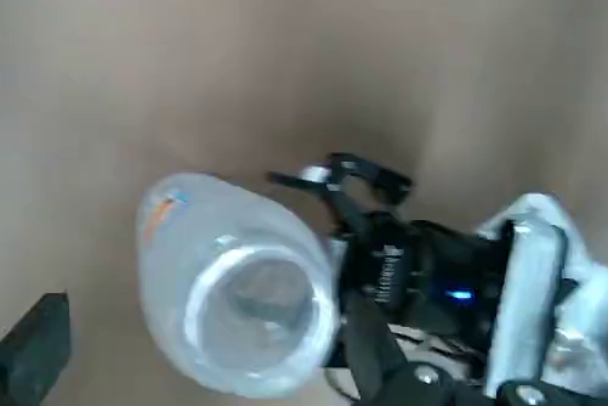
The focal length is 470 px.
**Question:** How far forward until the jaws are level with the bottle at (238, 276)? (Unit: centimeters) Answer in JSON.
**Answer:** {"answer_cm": 3}

